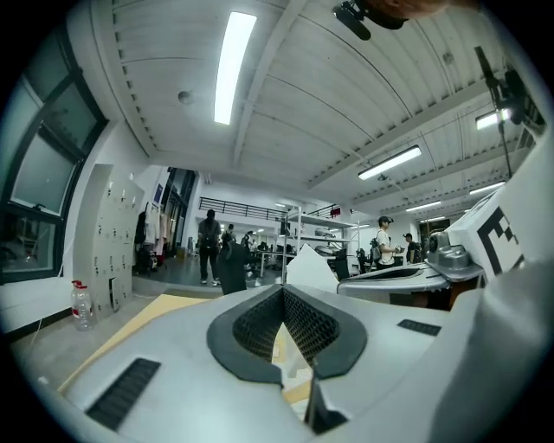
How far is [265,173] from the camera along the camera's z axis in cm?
279.2

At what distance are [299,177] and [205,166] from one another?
6.831ft

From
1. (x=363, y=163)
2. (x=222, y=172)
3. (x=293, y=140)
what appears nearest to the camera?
(x=293, y=140)

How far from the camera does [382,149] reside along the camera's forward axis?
1588 millimetres

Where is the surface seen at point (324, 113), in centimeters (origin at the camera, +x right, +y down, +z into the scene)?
(56.5, -139.7, 138.9)

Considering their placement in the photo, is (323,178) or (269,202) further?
(269,202)

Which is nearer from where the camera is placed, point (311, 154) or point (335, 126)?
point (335, 126)

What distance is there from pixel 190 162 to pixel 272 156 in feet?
5.455

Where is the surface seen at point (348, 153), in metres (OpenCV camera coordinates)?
(1.210, -1.202, 2.054)

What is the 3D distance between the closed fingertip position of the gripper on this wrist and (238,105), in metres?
2.035

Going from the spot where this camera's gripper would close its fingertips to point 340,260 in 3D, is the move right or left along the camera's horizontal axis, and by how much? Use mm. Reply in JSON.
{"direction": "right", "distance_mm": 1054}

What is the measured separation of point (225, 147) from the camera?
6.965 ft

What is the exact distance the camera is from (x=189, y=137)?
178.5cm

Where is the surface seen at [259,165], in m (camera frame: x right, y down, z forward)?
(-0.462, -1.174, 2.665)

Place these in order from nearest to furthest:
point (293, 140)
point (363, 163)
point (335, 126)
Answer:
point (335, 126)
point (293, 140)
point (363, 163)

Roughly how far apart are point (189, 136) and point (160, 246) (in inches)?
94.47

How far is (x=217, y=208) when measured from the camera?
15.473 feet

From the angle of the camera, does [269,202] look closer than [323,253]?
No

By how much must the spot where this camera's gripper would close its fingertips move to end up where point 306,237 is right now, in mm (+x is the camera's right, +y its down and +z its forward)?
(505, 285, 2435)

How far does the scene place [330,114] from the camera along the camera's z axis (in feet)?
4.560

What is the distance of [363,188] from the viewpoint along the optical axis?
10.554 ft

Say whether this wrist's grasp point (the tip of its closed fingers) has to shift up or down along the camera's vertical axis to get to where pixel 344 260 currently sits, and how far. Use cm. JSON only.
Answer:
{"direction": "down", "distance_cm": 67.4}

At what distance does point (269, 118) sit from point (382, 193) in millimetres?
3442

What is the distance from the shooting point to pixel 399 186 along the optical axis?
8.068 feet

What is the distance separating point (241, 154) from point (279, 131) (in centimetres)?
92.8

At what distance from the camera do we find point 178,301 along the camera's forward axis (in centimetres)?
60.6

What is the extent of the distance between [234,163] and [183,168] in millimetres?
1152
